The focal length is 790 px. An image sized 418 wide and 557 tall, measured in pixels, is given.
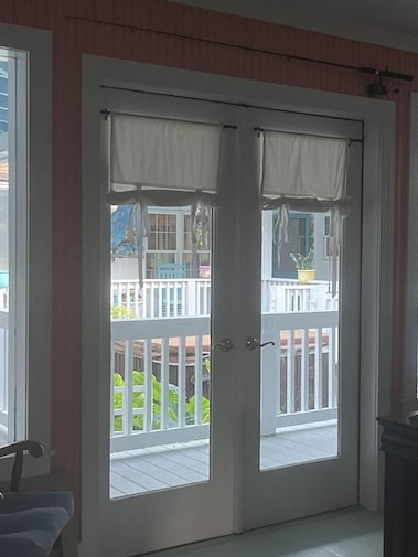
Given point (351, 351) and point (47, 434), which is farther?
point (351, 351)

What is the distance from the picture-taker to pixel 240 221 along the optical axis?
408cm

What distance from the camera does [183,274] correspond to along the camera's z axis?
3.93 metres

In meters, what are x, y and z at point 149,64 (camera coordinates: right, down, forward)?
(-0.27, -0.98, 3.64)

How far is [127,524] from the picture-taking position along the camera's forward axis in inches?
149

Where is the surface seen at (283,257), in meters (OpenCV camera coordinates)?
(0.40, -0.11, 4.22)

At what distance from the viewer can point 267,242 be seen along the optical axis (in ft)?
13.7

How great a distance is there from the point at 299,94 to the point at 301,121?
192mm

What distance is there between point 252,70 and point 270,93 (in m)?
0.15

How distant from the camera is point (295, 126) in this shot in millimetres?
4223

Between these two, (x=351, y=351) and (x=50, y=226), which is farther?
(x=351, y=351)

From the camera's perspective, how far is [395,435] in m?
2.90

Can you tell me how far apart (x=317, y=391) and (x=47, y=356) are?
1.67 m

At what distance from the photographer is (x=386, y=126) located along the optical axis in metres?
4.41

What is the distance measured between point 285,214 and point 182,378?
3.35 ft

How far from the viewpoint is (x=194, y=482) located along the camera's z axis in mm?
4013

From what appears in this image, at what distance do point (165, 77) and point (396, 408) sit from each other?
2279 mm

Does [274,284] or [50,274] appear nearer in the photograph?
[50,274]

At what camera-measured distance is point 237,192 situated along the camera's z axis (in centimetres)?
406

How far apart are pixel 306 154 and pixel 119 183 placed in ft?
3.68

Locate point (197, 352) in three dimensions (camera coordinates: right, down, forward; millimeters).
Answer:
(-55, 375, 4024)
